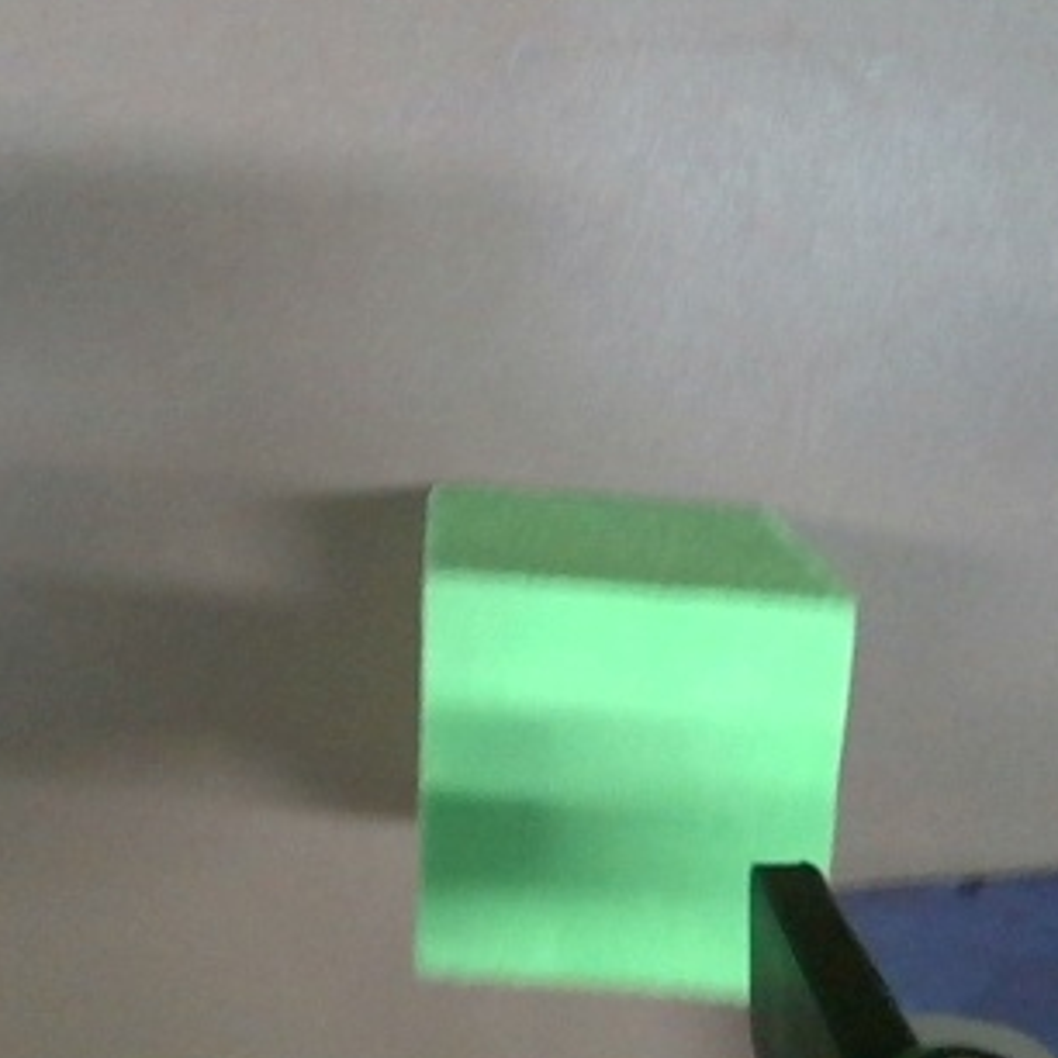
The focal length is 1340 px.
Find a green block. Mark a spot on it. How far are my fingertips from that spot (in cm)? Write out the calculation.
Where the fingertips would meet: at (359, 883), depth ~ 16.4 cm
Green block: at (634, 658), depth ~ 18.2 cm
Ahead = object depth - fingertip depth = 18.2 - 16.4 = 1.8 cm
Right of the fingertips ~ 3.6 cm
Down from the fingertips ~ -2.4 cm
Total distance = sqrt(ahead**2 + right**2 + down**2) = sqrt(1.8**2 + 3.6**2 + (-2.4)**2) = 4.7 cm
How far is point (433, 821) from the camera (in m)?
0.186
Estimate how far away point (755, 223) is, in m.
0.232
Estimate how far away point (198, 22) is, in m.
0.227
